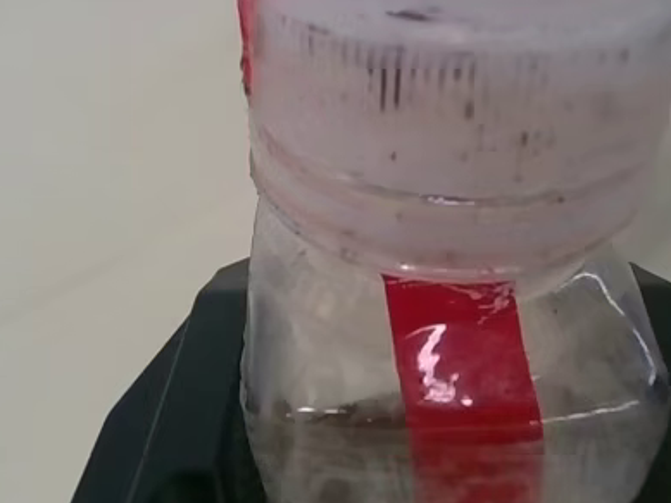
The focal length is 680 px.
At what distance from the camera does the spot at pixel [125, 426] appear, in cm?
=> 6.4
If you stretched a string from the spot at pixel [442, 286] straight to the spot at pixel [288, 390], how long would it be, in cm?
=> 1.7
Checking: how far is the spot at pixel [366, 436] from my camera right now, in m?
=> 0.059
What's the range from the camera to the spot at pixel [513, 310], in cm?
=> 6.1
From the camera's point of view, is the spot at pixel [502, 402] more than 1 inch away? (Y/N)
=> Y
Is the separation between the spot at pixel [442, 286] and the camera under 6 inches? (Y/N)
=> Y
